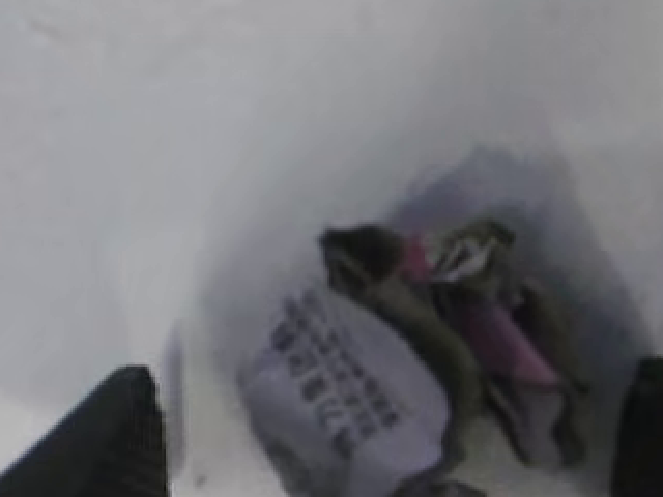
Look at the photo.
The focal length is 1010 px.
Question: Depth reading at the spot at pixel (83,61)?
Answer: 118 mm

Question: Estimate the distance that separates the spot at pixel (313,54) and the crumpled paper @ (394,406).
Answer: 41 mm

Question: What's the camera's distance to the crumpled paper @ (394,406)?
Answer: 99 mm

Question: Give the 3D distance separating the spot at pixel (390,444) and the spot at pixel (280,85).
Answer: 42 mm

Question: Along the viewing direction, how far away is the spot at pixel (313,54)?
Answer: 114 mm

Question: What depth does the camera see the spot at pixel (398,411) at?
Answer: 99 mm

Question: Depth of the spot at pixel (390,444) from the viewer?
Answer: 101 mm

